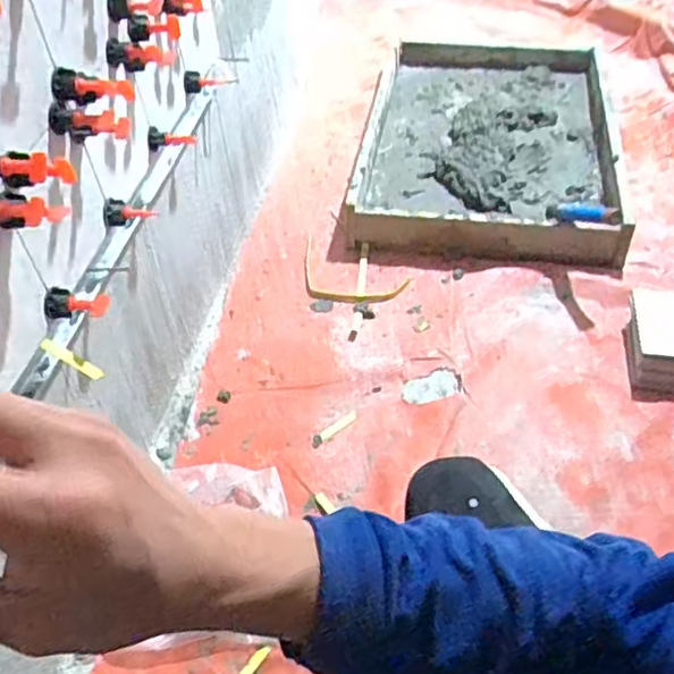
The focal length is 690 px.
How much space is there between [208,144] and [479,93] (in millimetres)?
855

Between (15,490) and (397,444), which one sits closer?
(15,490)

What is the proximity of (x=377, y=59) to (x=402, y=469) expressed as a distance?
129.4cm

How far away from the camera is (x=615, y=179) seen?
4.311 feet

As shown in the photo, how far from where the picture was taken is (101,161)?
77.9 cm

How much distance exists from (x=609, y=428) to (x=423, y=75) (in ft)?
3.553

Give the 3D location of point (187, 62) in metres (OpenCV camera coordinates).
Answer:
(-0.217, -0.398, 1.007)

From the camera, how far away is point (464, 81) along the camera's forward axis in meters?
1.795

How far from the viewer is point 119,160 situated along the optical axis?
0.818 m

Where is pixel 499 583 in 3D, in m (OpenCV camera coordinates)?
(0.075, 0.113, 0.318)

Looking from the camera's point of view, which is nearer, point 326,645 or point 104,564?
point 104,564

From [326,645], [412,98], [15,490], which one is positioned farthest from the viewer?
[412,98]

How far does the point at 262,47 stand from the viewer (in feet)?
4.613

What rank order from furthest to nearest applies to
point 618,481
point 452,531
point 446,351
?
1. point 446,351
2. point 618,481
3. point 452,531

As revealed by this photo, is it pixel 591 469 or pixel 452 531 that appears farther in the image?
pixel 591 469

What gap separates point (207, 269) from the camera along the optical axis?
1205 mm

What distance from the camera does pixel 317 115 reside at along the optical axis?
5.568 feet

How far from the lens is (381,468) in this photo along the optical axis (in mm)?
1003

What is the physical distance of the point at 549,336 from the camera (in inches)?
45.90

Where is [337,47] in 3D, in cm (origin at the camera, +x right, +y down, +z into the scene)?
(0.2, -80.4, 192.2)

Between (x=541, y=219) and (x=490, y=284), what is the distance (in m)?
0.155

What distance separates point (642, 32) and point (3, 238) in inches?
68.20

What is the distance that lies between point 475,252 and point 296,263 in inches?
13.32
